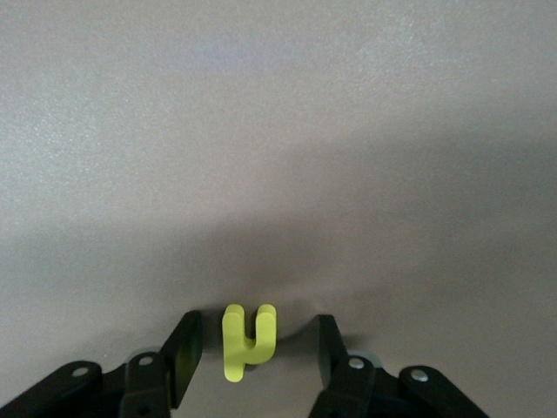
**Question:** Need depth of the yellow lowercase letter at [250, 342] from the camera.
**Answer:** Close to 149mm.

**Question:** What's the distance from my viewpoint to pixel [117, 280]?
**Answer:** Roughly 149mm from the viewpoint.

**Question:** Estimate, in the real 3D scene, the distance from the yellow lowercase letter at [250, 342] to pixel [228, 181].
**Answer:** Looks like 72mm.

**Question:** Let me check the distance from pixel [220, 171] to pixel [90, 274].
**Answer:** 75mm

